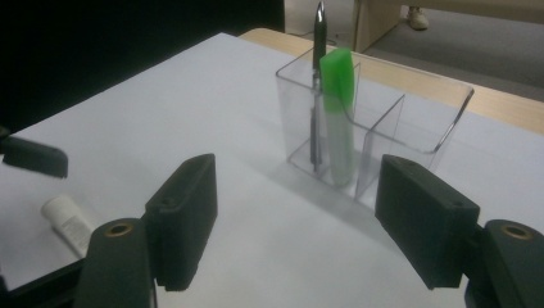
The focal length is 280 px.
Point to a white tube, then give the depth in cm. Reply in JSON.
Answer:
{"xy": [66, 219], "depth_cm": 24.3}

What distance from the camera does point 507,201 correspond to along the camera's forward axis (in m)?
0.23

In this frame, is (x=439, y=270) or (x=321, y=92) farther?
(x=321, y=92)

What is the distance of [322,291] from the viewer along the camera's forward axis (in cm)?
20.1

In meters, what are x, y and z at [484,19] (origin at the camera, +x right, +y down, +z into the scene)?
(1.546, -0.975, 2.011)

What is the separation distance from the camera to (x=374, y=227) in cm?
23.2

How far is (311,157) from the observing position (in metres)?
0.26

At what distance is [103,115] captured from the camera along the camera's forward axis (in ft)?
1.28

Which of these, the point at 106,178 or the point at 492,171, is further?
the point at 106,178

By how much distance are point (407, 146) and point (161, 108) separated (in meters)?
0.32

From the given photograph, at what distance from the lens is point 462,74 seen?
156.4cm

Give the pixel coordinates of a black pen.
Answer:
[316, 82]

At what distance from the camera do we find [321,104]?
0.21 metres

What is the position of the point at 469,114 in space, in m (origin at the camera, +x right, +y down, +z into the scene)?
(0.224, -0.045, 0.315)

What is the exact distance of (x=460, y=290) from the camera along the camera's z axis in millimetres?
192

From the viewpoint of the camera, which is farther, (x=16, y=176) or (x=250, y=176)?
(x=16, y=176)

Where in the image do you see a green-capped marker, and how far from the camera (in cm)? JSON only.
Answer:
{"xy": [336, 97], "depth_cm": 19.4}

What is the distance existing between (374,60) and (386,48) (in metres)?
1.90

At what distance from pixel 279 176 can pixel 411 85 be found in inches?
5.60

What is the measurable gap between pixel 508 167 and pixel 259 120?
0.848 feet

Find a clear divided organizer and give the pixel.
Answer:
(411, 109)
